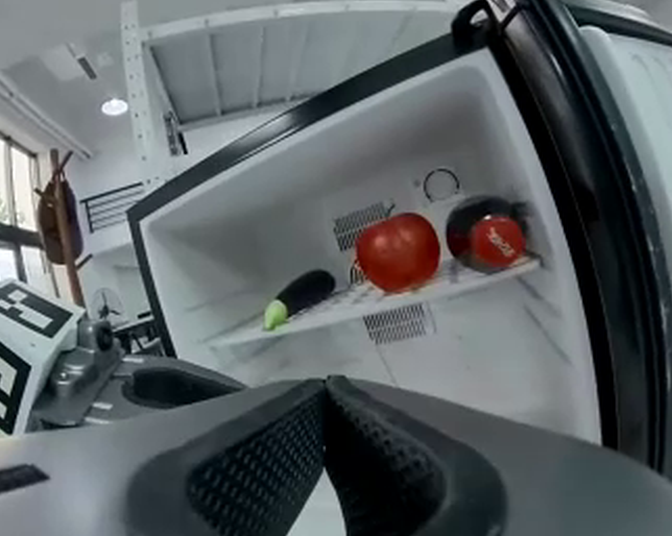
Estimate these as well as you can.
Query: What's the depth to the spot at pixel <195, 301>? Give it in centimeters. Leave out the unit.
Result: 36.0
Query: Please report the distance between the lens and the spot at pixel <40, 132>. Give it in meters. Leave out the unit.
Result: 3.940
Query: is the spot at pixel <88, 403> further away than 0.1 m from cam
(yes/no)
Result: yes
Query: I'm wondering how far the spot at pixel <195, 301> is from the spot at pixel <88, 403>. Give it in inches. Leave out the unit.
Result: 8.4
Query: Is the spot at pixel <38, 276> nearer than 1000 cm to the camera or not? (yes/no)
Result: yes
